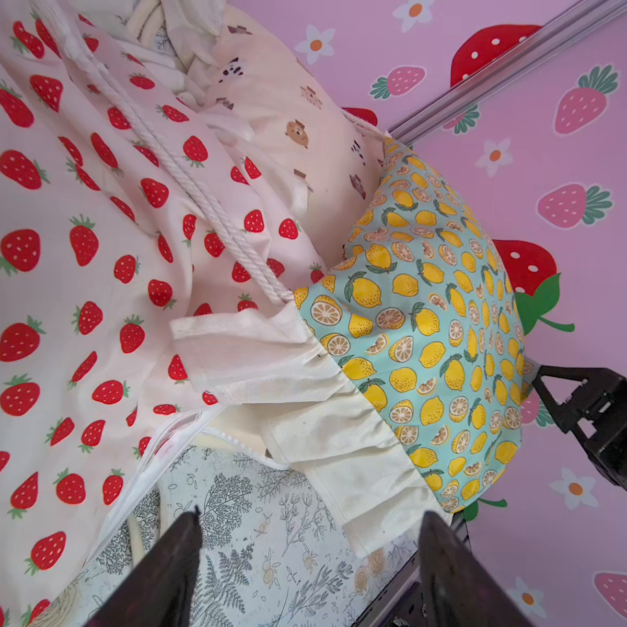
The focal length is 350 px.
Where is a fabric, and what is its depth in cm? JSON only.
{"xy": [410, 314], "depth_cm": 24.7}
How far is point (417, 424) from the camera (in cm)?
25.3
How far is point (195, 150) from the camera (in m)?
0.227
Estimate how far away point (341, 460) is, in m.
0.229
